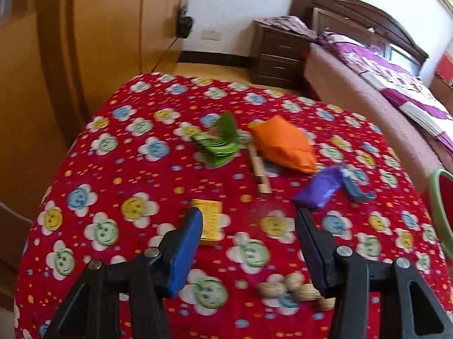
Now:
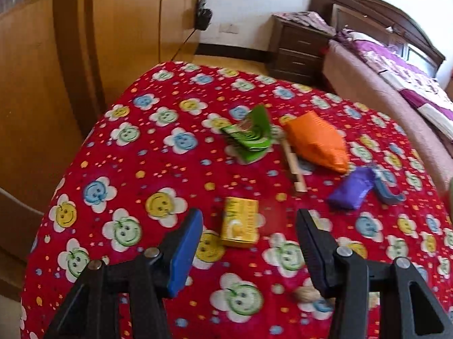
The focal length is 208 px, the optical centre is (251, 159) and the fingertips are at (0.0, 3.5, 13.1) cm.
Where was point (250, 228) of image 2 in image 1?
[213, 227]
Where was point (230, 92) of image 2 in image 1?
[203, 100]
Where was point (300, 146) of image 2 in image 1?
[266, 150]
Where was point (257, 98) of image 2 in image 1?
[228, 105]
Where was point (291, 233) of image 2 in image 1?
[255, 232]
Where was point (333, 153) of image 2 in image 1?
[298, 155]
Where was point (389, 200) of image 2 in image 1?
[359, 199]
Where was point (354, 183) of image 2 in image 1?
[321, 183]
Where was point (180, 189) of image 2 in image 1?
[152, 193]
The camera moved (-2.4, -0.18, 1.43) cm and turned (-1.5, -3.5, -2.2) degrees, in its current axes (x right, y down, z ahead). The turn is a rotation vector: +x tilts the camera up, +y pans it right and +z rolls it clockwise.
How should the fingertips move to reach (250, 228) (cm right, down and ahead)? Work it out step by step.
Match in image 1: (213, 227)
Lens distortion: too large to triangulate
Depth ~ 16.0 cm
Right of the camera ~ -0.1 cm
Down from the camera ~ 5.5 cm
From the fingertips = (right, down, depth) - fingertips = (-0.1, 5.5, 16.0) - (0.0, 3.5, 13.1) = (-0.1, 2.0, 2.9) cm
Would the fingertips close on that exact spot? no
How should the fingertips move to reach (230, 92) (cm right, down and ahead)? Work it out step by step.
Match in image 1: (203, 100)
Lens distortion: too large to triangulate
Depth ~ 32.3 cm
Right of the camera ~ -3.3 cm
Down from the camera ~ -10.8 cm
From the fingertips = (right, down, depth) - fingertips = (-3.3, -10.8, 32.3) - (0.0, 3.5, 13.1) = (-3.3, -14.3, 19.2) cm
Would the fingertips close on that exact spot? no
